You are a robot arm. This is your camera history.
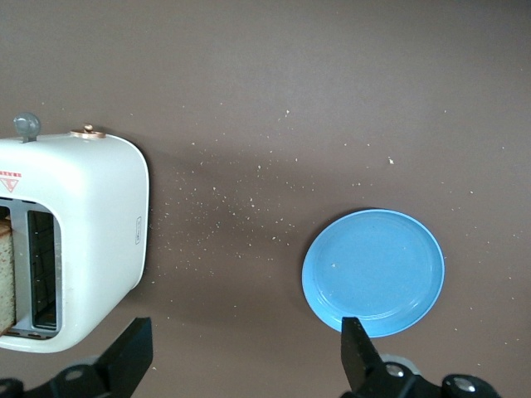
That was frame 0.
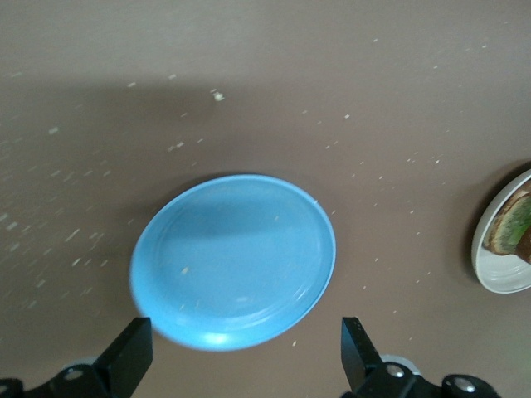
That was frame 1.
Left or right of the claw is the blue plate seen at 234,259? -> Left, no doubt.
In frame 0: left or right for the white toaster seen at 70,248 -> Left, no doubt.
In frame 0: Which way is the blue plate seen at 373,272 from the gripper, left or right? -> Should be right.
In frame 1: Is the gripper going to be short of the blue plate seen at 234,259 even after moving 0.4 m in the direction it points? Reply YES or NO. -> NO.
